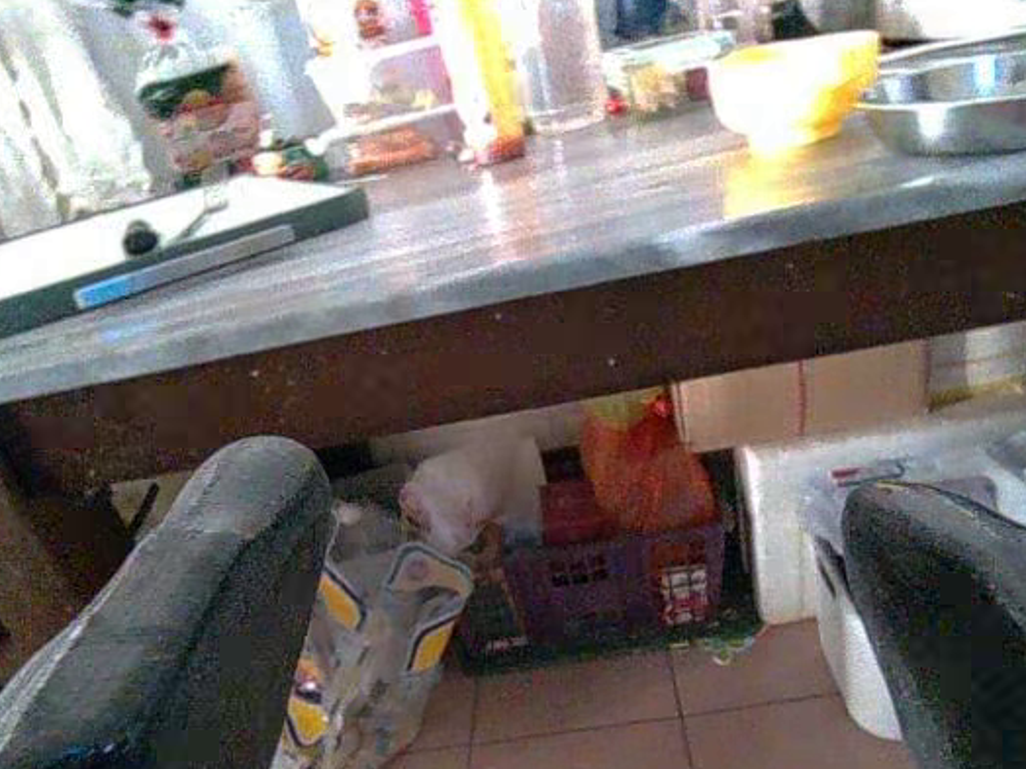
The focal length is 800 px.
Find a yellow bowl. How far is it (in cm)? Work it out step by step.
Position in the image: (788, 94)
Edge pixels: (714, 105), (873, 81)
Size in pixels = sqrt((873 - 714)^2 + (105 - 81)^2) = 161 px
Physical size ≈ 9.7 cm
Depth = focal length * physical size / size in pixels = 800 * 9.7 / 161 = 48.2 cm
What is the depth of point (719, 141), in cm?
58.9
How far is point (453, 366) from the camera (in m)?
0.459
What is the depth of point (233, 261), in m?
0.541
